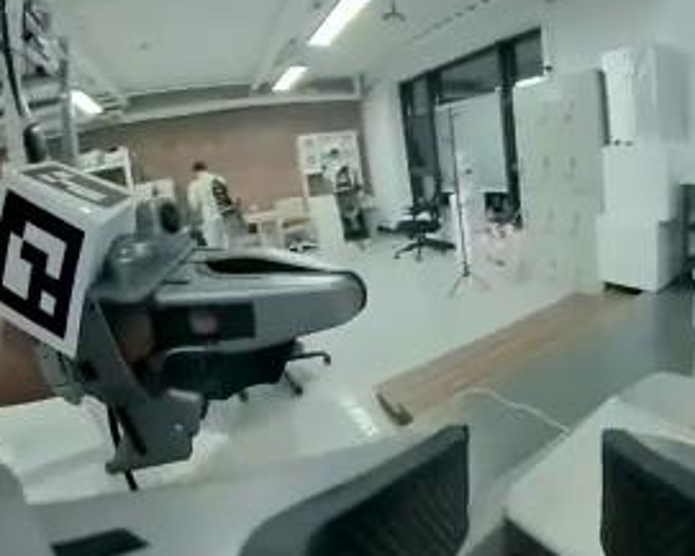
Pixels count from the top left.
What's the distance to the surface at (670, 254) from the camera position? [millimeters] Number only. 1821
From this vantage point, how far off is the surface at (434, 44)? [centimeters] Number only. 424.1
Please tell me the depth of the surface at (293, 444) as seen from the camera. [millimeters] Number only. 1984
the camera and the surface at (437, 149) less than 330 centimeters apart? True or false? False.
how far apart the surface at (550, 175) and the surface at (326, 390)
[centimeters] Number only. 214.0
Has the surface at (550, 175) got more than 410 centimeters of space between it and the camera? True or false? False.
